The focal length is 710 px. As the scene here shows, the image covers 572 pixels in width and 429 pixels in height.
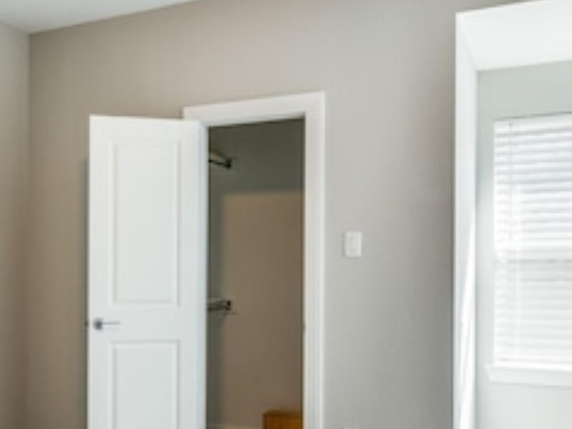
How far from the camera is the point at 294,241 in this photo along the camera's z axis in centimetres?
500

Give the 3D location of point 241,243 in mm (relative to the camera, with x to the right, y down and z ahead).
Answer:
(-350, 222, 5110)

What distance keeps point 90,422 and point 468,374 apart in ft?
6.75

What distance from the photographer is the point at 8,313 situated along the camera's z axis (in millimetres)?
4111

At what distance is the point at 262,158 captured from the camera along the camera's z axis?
515 cm

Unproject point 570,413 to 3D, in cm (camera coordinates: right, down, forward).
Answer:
(158, 115, 425)

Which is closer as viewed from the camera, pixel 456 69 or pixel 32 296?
pixel 456 69

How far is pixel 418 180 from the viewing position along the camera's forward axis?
358cm

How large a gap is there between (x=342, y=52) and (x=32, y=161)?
6.65 feet

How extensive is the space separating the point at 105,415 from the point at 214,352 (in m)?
1.48

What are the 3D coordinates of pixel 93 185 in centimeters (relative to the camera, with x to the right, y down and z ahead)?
(-106, -16, 376)

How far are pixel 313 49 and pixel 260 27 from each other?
34 centimetres

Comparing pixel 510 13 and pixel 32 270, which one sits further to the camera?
pixel 32 270

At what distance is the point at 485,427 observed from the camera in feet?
14.5

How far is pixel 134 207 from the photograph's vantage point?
12.6ft

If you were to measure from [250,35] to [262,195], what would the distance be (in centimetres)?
143

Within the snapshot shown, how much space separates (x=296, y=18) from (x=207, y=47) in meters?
0.52

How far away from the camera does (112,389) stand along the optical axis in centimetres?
370

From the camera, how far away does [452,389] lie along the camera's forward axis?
3427 mm

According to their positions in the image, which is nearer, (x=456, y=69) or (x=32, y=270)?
(x=456, y=69)

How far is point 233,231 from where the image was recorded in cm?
514
